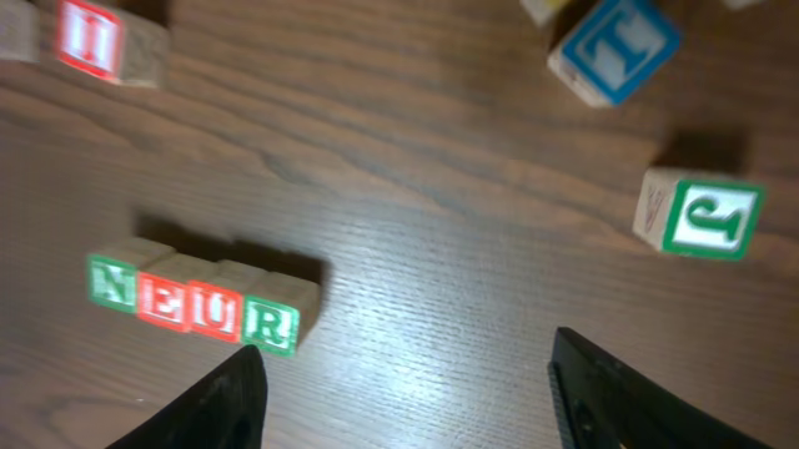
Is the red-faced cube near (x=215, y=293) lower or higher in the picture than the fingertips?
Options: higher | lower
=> higher
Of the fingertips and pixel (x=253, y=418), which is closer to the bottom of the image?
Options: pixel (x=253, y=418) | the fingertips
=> pixel (x=253, y=418)
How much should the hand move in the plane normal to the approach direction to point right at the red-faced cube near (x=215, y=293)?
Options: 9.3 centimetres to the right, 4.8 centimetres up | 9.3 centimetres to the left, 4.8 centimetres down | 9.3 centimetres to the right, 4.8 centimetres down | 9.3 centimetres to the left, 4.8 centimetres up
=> 9.3 centimetres to the left, 4.8 centimetres down
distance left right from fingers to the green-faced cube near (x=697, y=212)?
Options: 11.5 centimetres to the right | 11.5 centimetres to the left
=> 11.5 centimetres to the right
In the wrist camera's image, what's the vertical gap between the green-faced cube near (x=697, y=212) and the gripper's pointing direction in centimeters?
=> 1.1 centimetres up
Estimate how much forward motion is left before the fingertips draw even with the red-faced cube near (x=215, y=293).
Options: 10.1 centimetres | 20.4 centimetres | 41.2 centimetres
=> 10.1 centimetres
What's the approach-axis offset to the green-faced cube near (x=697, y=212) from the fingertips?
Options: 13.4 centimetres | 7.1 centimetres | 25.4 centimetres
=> 7.1 centimetres
